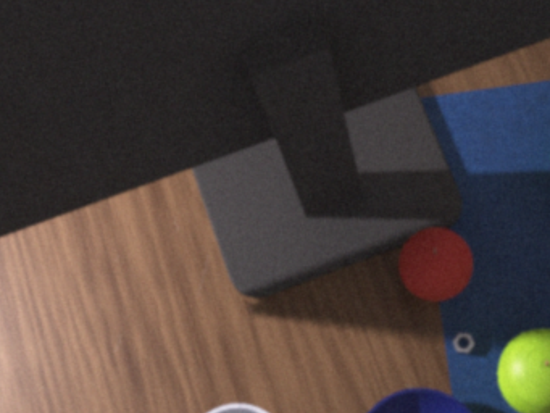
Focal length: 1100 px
Would the surface at (234, 18) be farther from the viewpoint than the surface at (410, 95)?

no

Which object has the greater depth, the surface at (242, 192) or the surface at (15, 176)?

the surface at (242, 192)

50cm: is the surface at (313, 149) farther than that from the camera?

yes

I want to know how far the surface at (371, 112) is from the camera.

101.8cm

I'd like to know the distance between the surface at (242, 192) and the surface at (234, 18).

30.5cm

Estimate the distance that separates the surface at (313, 149) and the surface at (15, 176).

22.2cm

What's the depth of the surface at (362, 120) in this frame?

101.7cm

